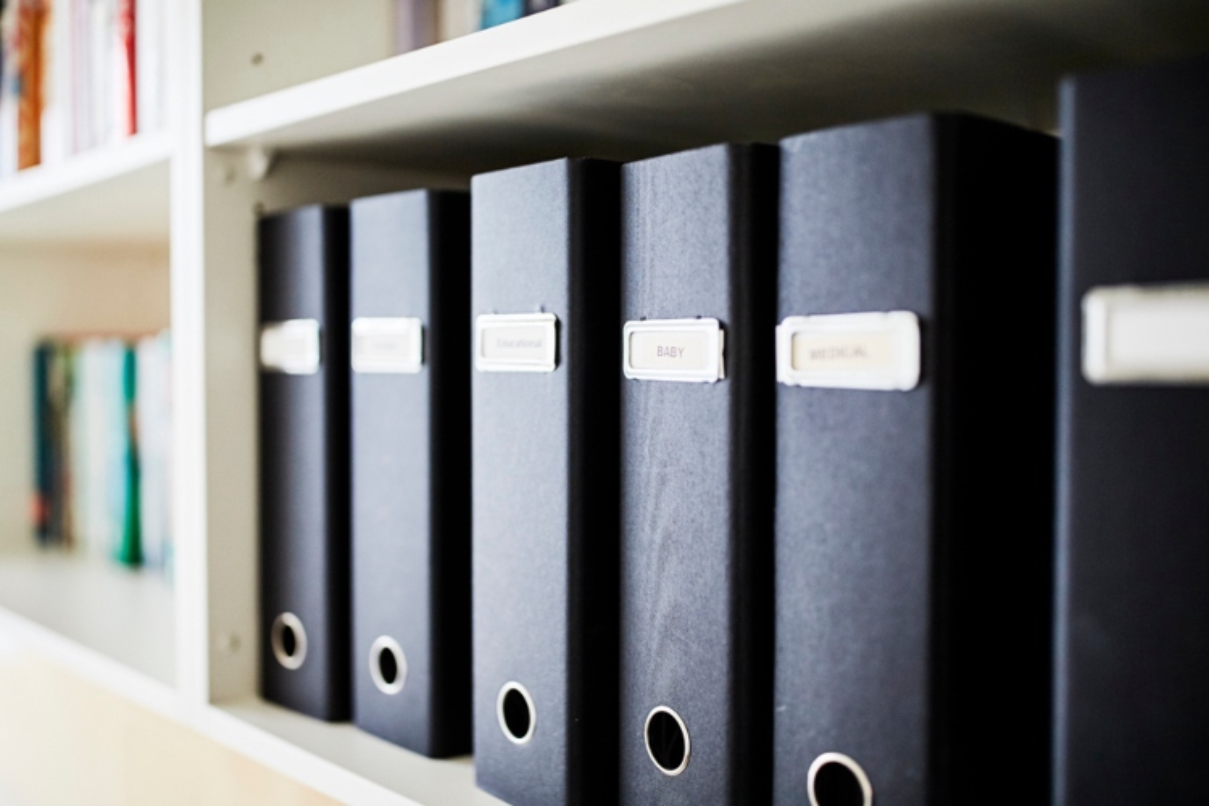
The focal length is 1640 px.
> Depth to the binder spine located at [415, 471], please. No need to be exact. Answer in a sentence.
The binder spine located at [415, 471] sits about 907 mm away.
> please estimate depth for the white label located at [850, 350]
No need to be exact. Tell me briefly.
703 mm from the camera.
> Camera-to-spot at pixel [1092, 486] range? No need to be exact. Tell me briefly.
651 mm from the camera.
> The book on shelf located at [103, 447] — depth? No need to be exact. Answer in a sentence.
The book on shelf located at [103, 447] sits about 1523 mm away.
